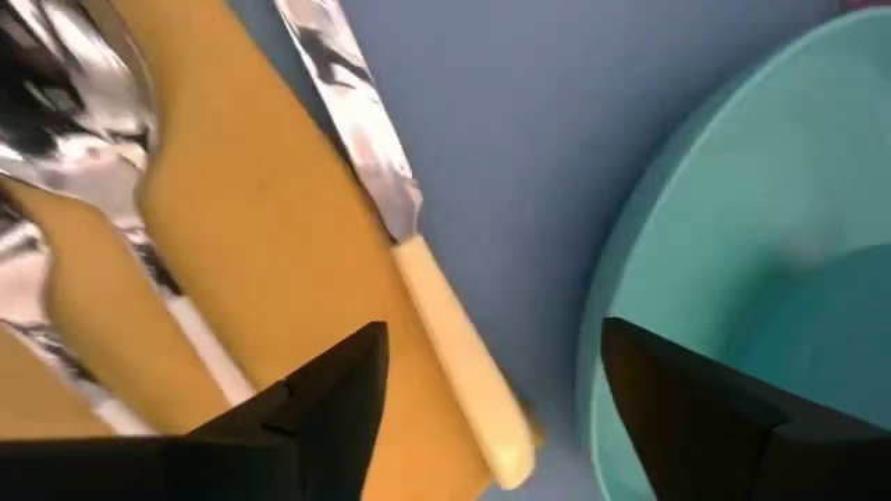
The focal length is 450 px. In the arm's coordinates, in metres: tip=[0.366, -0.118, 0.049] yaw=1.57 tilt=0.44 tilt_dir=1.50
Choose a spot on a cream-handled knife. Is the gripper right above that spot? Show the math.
Cream-handled knife: at (446, 334)
Going straight down, the gripper lands at: (437, 282)
Error right in the picture ≈ 0.001 m
Error up in the picture ≈ -0.017 m
Picture right, in the arm's axes = (cos(yaw), sin(yaw)) = (cos(1.57), sin(1.57)) = (0.001, 1.000)
Picture up, in the arm's axes = (-sin(yaw), cos(yaw)) = (-1.000, 0.001)
Move = error right · picture right + error up · picture up = 0.001 · (0.001, 1.000) + (-0.017) · (-1.000, 0.001) = (0.017, 0.001) m
New position = tip + move = (0.366, -0.118) + (0.017, 0.001) = (0.383, -0.117) m
Length of the move = √(0.017² + 0.001²) = 0.017 m
Lined up (within 0.02 m)? 0.017 < 0.02, so yes
